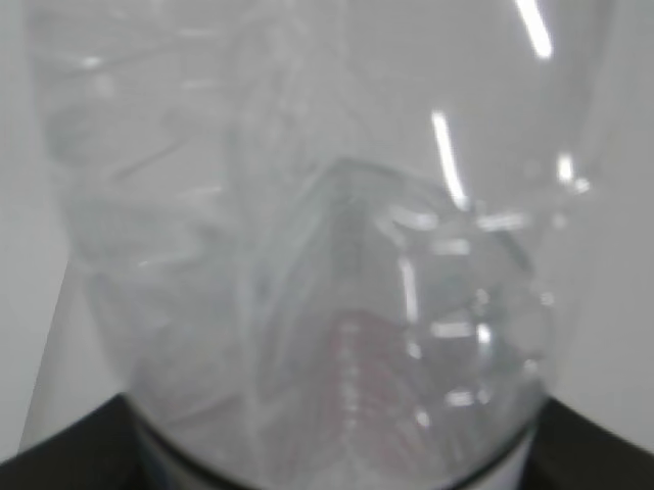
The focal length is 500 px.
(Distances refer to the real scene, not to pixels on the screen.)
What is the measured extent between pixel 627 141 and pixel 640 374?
0.509ft

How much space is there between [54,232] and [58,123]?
94 millimetres

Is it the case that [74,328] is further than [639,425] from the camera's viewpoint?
Yes

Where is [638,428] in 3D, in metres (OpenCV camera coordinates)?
(0.183, 0.120, 0.300)

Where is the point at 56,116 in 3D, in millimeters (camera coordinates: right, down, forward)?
(-220, -88, 408)

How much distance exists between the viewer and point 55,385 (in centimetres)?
39.9

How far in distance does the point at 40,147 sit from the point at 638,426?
47.1cm

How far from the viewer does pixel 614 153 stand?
0.350 m

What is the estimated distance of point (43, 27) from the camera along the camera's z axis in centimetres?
40.4

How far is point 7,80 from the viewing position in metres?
0.374

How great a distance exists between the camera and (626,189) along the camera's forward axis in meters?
0.339

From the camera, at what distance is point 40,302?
1.357 ft

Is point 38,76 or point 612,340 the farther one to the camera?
point 38,76

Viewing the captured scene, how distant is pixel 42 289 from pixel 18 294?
0.027 meters

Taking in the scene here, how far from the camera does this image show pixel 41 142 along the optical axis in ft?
1.357

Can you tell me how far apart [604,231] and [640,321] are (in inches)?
2.41

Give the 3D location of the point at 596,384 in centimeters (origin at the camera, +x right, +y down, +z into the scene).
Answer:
(16.7, 9.9, 31.6)

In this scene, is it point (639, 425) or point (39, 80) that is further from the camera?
point (39, 80)

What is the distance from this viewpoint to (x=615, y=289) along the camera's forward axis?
1.073 feet

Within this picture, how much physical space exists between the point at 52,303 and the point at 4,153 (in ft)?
0.423

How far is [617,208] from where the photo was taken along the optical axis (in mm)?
338
